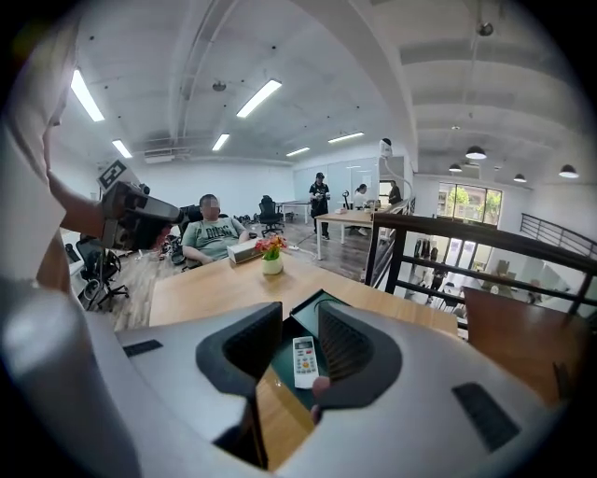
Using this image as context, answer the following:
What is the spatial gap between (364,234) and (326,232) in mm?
1055

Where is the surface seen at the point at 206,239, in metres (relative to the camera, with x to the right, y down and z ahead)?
(-0.814, 0.028, 1.115)

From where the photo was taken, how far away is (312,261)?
2.349 m

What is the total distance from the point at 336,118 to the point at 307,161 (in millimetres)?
2499

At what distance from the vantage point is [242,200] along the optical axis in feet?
18.559

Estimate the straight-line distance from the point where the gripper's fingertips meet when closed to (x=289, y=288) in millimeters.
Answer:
513

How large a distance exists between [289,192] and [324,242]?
4575 millimetres

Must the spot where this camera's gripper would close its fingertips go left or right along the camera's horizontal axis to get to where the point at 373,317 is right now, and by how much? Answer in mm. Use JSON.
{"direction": "right", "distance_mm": 53}

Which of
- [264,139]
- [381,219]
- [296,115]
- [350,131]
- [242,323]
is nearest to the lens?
[242,323]

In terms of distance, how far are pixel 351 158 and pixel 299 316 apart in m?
5.731

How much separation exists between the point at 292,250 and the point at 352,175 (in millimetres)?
3932

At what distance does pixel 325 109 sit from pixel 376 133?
6.287 ft

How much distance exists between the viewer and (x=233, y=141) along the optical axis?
15.176ft

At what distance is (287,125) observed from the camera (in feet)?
13.679

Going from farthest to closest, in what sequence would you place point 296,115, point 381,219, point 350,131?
point 350,131 → point 296,115 → point 381,219

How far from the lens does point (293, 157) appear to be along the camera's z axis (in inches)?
254.17

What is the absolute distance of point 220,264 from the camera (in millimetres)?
816

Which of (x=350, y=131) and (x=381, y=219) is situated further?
(x=350, y=131)

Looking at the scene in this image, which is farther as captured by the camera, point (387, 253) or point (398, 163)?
point (398, 163)

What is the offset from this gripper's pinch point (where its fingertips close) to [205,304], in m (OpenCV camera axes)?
(-0.371, 0.226, 0.371)

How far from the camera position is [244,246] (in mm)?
885

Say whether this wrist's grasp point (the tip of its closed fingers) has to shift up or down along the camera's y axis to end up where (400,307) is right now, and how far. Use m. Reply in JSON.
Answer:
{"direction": "down", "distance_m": 0.203}

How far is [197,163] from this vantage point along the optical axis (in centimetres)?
418.7

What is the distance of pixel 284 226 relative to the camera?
16.545ft

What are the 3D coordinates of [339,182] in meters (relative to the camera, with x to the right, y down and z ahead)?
(1.613, -2.141, 5.266)

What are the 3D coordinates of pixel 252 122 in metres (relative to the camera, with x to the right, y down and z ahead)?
(-1.510, -3.717, 3.734)
